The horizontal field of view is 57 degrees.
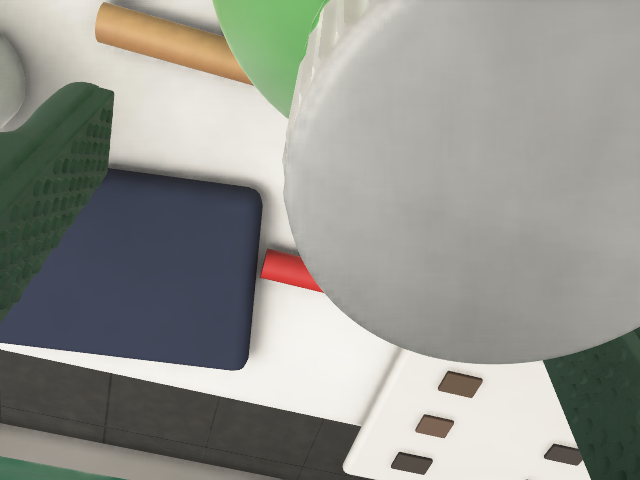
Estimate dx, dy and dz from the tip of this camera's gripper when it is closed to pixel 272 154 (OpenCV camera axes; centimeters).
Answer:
(-2.4, -2.8, 13.6)

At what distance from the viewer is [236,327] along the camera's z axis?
32.1 cm

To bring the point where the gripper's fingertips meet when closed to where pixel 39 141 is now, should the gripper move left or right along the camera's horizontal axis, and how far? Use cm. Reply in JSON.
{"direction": "left", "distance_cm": 5.2}

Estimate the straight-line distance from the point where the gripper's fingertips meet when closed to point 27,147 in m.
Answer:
0.07

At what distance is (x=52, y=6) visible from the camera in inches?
9.71

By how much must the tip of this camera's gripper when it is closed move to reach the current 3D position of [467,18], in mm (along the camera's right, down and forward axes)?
(6, 0, -113)

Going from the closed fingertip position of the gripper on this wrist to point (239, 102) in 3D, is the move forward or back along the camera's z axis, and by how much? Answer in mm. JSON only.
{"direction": "forward", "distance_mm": 122}

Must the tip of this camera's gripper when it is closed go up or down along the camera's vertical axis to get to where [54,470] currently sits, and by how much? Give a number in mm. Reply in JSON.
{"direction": "down", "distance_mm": 30}

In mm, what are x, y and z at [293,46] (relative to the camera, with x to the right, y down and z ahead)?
(-3, -25, 77)

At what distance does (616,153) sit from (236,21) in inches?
2.95

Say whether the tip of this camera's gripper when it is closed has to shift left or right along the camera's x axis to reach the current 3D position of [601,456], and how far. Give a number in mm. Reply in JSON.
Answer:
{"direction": "right", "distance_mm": 48}

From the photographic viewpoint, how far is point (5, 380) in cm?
164.6

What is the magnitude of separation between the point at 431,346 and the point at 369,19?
25 millimetres

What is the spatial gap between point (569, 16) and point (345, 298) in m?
0.02

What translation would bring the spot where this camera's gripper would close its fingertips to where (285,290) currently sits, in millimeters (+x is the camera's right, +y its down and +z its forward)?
(-21, 40, 183)

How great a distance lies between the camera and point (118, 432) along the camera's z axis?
1.76 m

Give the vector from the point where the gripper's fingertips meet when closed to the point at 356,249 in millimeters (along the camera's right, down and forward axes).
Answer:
(1, 13, -104)

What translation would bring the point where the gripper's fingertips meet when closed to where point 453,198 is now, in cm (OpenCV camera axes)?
(0.7, 1.0, -10.7)

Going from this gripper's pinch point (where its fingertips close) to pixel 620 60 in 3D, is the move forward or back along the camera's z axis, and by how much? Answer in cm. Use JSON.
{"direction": "back", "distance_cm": 11.2}

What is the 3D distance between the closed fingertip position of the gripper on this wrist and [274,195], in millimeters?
151
